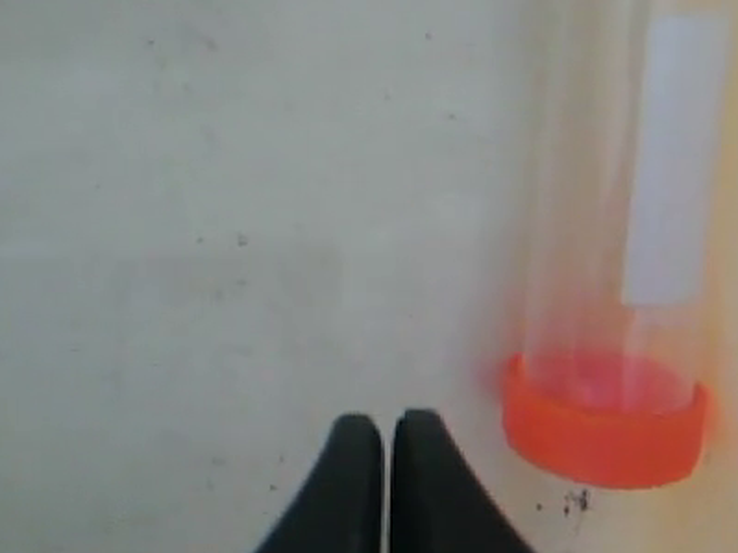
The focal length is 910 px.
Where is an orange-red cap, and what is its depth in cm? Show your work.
Pixel: (603, 448)
Endpoints: (503, 413), (702, 444)
Apparent size = sqrt((702 - 503)**2 + (444 - 413)**2) = 201 px
Physical size ~ 3.3 cm
Distance = focal length * physical size / apparent size = 910 * 3.3 / 201 = 14.9 cm
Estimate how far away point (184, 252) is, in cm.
15.2
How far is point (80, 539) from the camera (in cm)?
16.4
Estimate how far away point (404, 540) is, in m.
0.10
